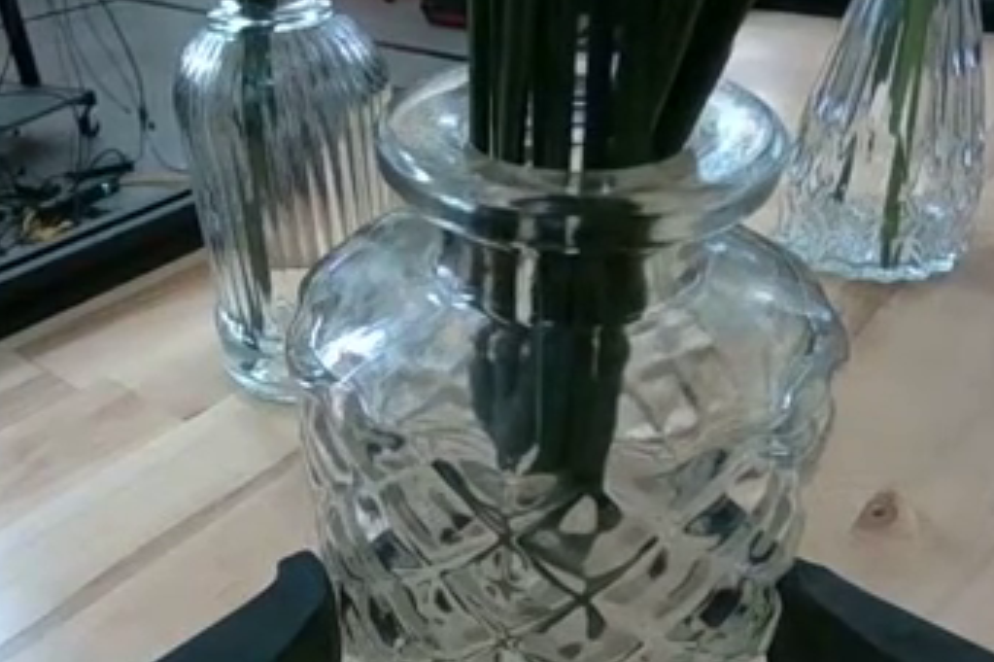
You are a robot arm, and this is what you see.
Up or down in image to aim the jaws at the vase at column 569, row 345 = up
